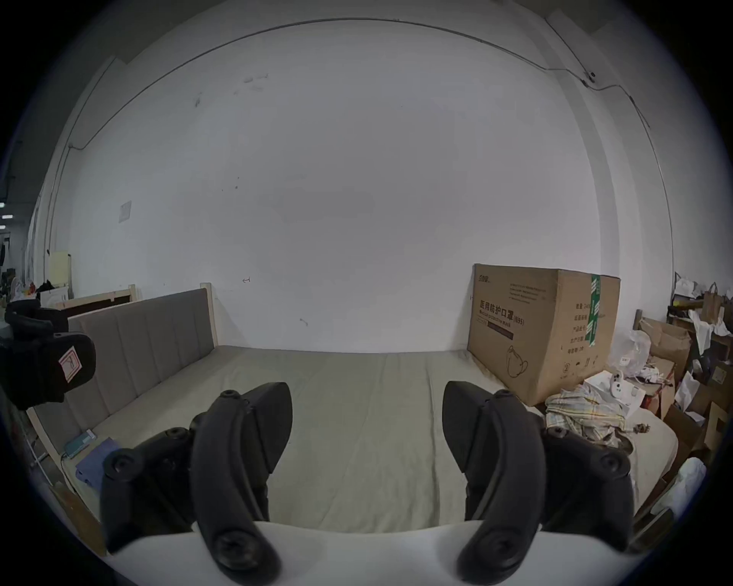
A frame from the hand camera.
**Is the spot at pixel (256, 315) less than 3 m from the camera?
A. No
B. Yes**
B

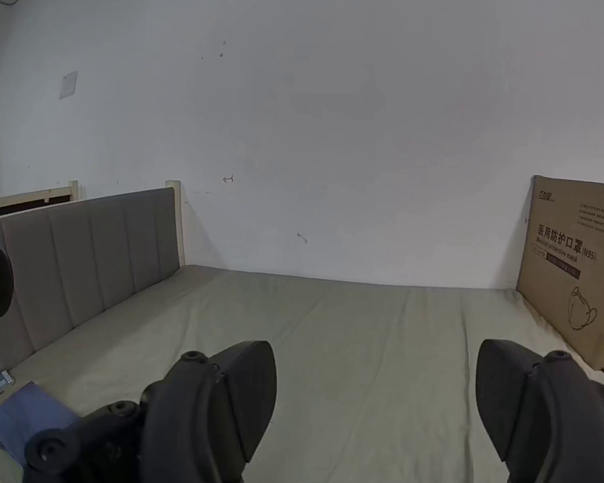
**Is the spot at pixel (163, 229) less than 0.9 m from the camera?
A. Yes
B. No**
B

